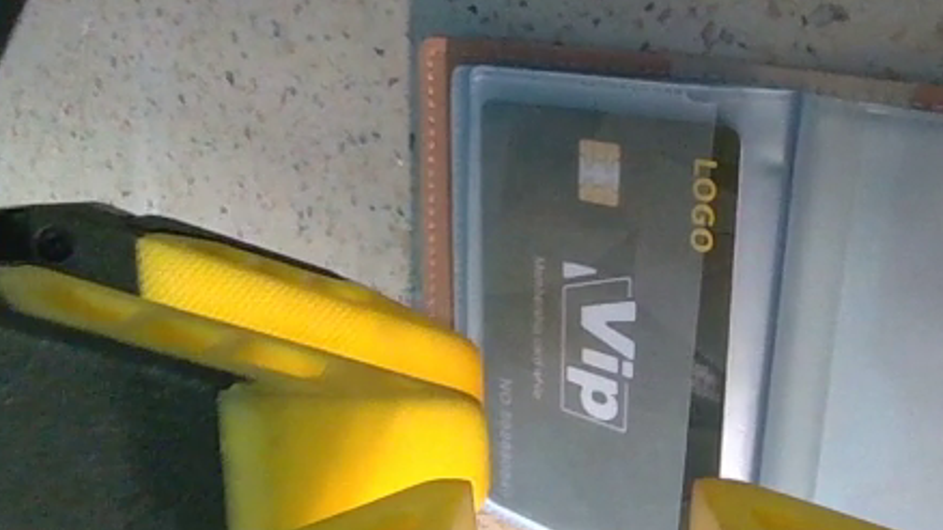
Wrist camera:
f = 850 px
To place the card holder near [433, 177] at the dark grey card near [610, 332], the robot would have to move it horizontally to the right in the image.
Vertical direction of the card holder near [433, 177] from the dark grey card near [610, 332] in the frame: up
